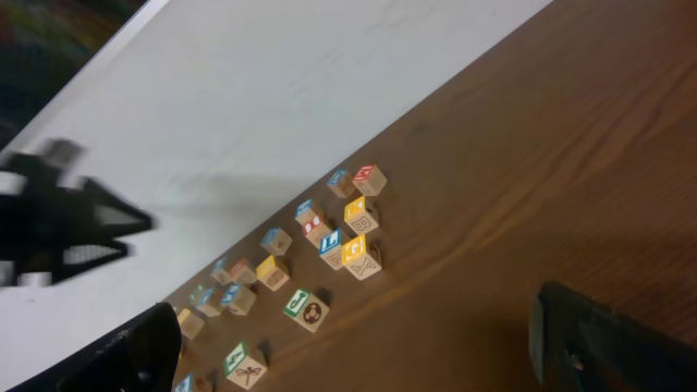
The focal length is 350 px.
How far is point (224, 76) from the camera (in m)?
0.537
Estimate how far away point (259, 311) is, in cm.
44.7
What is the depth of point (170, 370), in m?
0.092
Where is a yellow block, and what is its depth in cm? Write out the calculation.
Location: (354, 248)
Edge pixels: (342, 256), (365, 242)
Span in the image = √((365 − 342)² + (256 − 242)²) = 27 px
True span ≈ 2.9 cm
Depth = focal length × true span / span in the image = 350 × 2.9 / 27 = 37.6 cm
